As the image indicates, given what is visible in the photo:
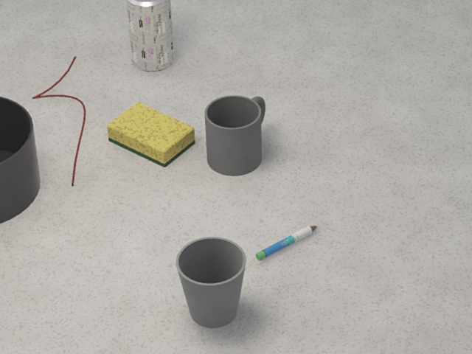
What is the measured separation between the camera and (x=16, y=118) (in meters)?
1.682

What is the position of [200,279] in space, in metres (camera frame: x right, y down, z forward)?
(-0.042, 0.123, 1.494)

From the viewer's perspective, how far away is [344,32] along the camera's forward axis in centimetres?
194.7

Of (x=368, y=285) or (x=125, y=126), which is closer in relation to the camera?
(x=368, y=285)

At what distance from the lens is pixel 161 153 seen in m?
1.686

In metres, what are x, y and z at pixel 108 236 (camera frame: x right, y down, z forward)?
(-0.163, 0.076, 1.599)

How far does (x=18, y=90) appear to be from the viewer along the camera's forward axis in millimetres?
1852

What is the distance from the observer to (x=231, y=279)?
1.414m

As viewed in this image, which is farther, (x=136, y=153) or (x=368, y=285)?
(x=136, y=153)

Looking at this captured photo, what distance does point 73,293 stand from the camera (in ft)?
4.991

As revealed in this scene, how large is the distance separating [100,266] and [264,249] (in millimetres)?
206

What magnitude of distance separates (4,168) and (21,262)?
0.395 ft

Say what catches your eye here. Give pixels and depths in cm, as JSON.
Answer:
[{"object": "cup", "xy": [212, 268], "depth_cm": 149.0}]

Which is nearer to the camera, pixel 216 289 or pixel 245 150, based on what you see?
pixel 216 289

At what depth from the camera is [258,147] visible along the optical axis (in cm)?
167.9

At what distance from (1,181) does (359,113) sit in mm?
527

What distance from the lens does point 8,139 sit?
67.60 inches

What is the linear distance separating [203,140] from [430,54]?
0.395 meters
